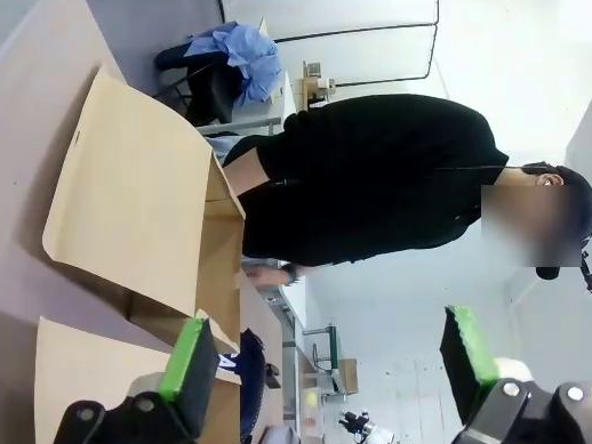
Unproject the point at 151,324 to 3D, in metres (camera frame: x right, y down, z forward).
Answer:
(-0.172, 0.122, 0.462)

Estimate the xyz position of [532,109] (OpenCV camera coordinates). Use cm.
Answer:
(193.7, -93.1, 294.2)

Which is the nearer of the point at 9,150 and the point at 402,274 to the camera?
the point at 9,150

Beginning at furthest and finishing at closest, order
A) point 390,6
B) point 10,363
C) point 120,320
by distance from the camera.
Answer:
point 390,6 → point 120,320 → point 10,363

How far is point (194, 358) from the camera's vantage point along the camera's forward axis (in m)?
0.11

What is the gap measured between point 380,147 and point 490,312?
3.66 m

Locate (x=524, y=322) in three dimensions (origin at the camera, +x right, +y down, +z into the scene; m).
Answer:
(2.275, 1.032, 3.648)

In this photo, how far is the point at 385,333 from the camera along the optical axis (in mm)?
3716

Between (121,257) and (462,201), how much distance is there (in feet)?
2.29

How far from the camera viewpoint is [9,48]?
10.47 inches

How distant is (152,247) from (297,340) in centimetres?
183.9

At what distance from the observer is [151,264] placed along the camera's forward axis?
0.40 m

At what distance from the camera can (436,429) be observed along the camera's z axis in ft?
10.07

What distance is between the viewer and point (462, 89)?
9.676 ft

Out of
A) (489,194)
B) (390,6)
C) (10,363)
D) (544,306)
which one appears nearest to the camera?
(10,363)

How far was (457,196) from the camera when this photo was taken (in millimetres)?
826

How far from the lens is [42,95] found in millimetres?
316

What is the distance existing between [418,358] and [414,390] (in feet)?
1.01

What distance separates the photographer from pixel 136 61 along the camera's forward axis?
5.859 feet

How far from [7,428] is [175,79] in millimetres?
2267

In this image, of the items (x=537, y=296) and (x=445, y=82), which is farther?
(x=537, y=296)

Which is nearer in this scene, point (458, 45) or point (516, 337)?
point (458, 45)

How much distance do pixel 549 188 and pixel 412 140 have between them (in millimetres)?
333
